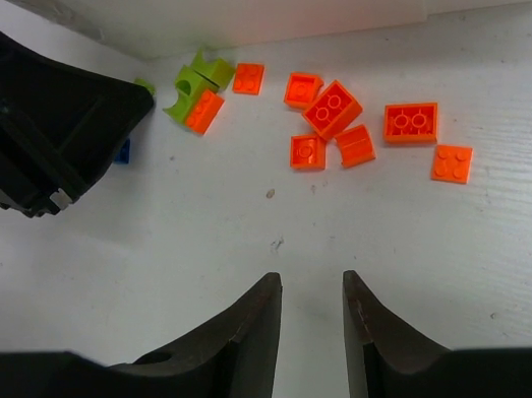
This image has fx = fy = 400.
Query: Turned a quarter turn counterclockwise, would the small orange lego @ [451, 167] sit above the green lego @ [218, 70] in the picture?
Result: yes
Query: If you flipped this picture across its vertical axis, on which side of the green lego @ [218, 70] would the small orange lego @ [451, 167] be: right or left?
Result: left
